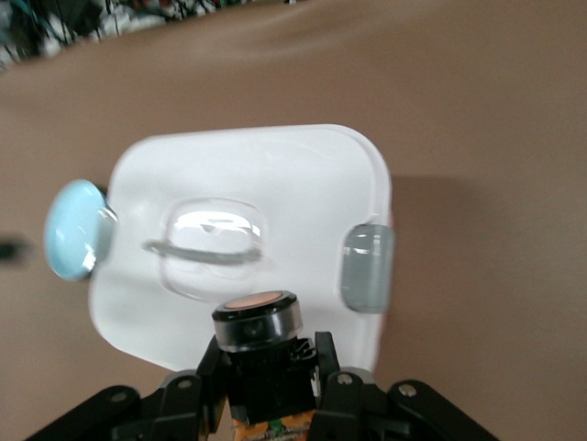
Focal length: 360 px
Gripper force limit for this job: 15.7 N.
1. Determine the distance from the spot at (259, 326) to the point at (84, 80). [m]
Approx. 0.813 metres
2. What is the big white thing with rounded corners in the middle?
It looks like the plastic lid of a container, with a clear handle area and a grey clip.
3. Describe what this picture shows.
A robot's black gripper and a round camera-like part are at the bottom, in front of a white lidded container with a light blue round piece beside it, on a plain surface.
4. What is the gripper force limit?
15.7 N
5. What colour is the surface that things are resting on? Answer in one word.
Brown
